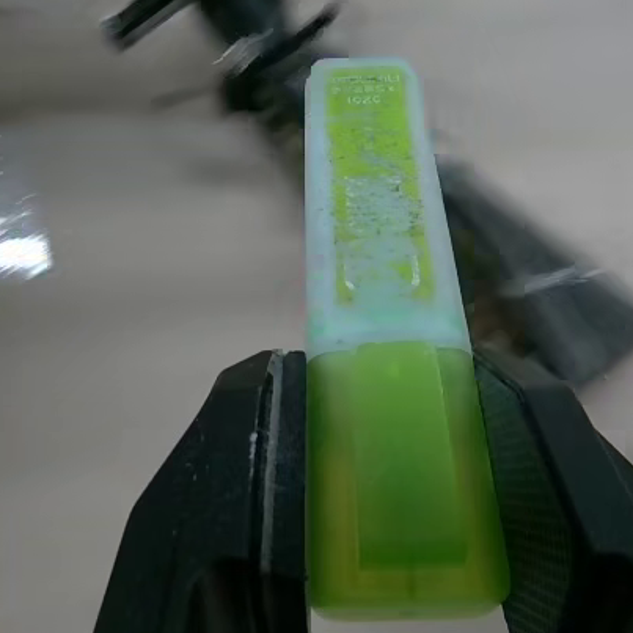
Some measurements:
need width of the lime-green highlighter
Tell me briefly. Around 2 centimeters across.
From this vantage point, how far off is the lime-green highlighter? Tell me briefly. Depth: 7 centimeters.
